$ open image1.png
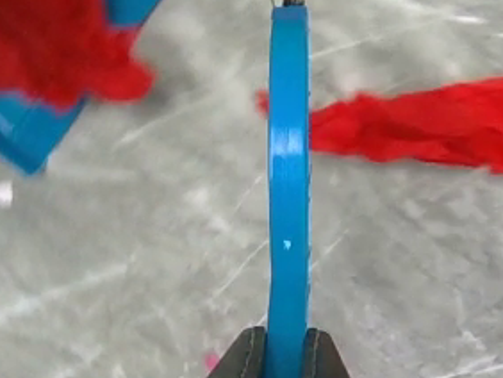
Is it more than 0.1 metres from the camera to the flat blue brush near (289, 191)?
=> yes
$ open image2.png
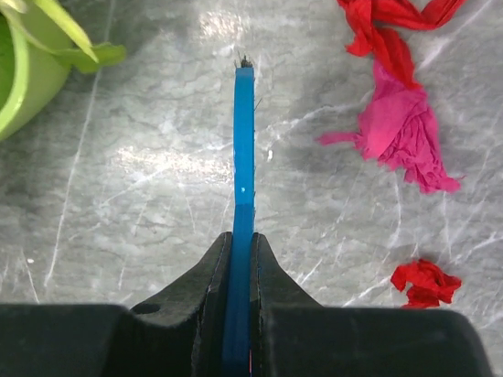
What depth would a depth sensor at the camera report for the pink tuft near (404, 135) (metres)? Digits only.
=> 0.245
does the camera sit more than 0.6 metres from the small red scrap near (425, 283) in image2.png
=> no
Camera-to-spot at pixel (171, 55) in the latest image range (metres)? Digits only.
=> 0.276
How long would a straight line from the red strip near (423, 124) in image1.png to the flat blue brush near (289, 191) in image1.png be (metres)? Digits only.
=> 0.157
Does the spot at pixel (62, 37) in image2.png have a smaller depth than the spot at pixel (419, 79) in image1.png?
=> yes
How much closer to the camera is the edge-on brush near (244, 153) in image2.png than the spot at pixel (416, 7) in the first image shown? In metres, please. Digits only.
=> 0.141
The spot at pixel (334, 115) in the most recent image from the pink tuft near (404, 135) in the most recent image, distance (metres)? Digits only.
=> 0.051
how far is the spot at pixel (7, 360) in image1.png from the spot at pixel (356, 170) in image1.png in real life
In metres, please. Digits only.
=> 0.173
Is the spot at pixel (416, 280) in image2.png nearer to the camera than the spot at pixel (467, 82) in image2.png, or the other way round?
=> spot at pixel (467, 82) in image2.png
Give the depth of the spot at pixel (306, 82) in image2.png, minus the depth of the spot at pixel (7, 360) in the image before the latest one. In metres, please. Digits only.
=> -0.051
